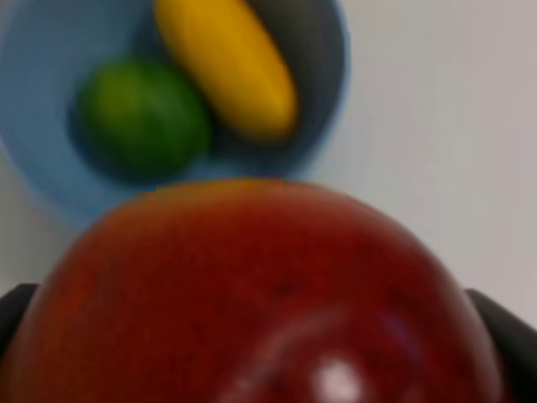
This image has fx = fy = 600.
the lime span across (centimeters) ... 7
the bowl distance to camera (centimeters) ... 35
